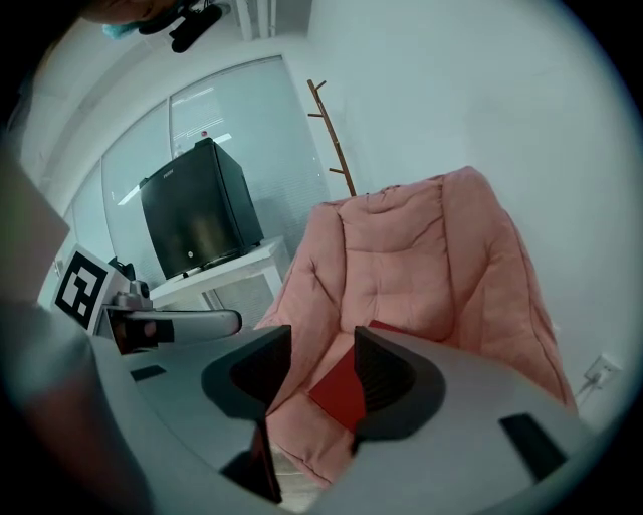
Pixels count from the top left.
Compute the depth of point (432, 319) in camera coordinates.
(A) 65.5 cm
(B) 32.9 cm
B
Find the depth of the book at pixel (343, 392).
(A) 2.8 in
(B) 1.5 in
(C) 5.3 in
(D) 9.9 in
D
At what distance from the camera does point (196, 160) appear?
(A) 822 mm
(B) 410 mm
B
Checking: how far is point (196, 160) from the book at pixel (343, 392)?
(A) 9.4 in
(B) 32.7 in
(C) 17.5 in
B
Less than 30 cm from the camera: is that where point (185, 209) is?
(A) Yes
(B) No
B
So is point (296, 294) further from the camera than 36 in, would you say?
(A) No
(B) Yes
A
